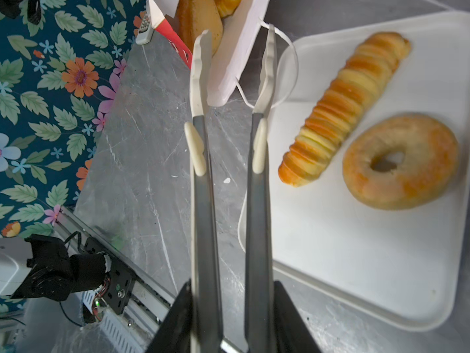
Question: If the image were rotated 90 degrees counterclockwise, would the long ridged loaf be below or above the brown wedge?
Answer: Above.

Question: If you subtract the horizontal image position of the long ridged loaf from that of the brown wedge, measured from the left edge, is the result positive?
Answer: No.

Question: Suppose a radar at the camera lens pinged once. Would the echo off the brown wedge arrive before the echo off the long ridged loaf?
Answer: No.

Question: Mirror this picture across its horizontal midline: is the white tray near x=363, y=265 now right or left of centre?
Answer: Right.

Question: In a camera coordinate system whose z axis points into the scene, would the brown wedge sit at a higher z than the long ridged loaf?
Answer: Yes.

